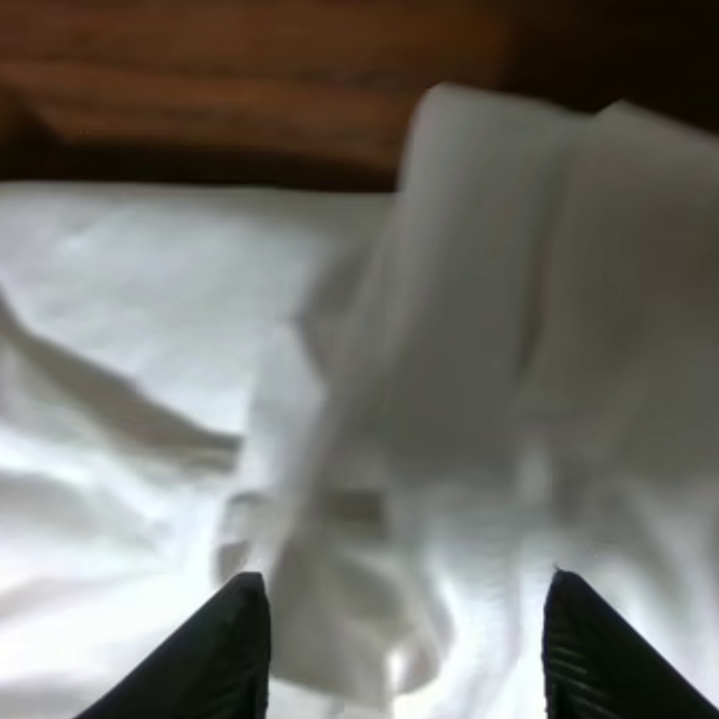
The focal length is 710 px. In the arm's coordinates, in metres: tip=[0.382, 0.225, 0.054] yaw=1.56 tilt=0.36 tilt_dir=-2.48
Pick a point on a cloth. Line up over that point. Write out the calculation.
Cloth: pixel (94, 395)
Going straight down, the gripper lands at: (463, 508)
Error right in the image ~ -0.081 m
Error up in the image ~ 0.020 m
Image right, in the arm's axes = (cos(yaw), sin(yaw)) = (cos(1.56), sin(1.56)) = (0.011, 1.000)
Image up, in the arm's axes = (-sin(yaw), cos(yaw)) = (-1.000, 0.011)
Move = error right * image right + error up * image up = -0.081 * (0.011, 1.000) + 0.020 * (-1.000, 0.011) = (-0.021, -0.081) m
Target = tip + move = (0.382, 0.225) + (-0.021, -0.081) = (0.361, 0.144) m
Distance to move = sqrt((-0.021)**2 + (-0.081)**2) = 0.084 m
Lined up already (within 0.02 m)? 0.084 >= 0.02, so no
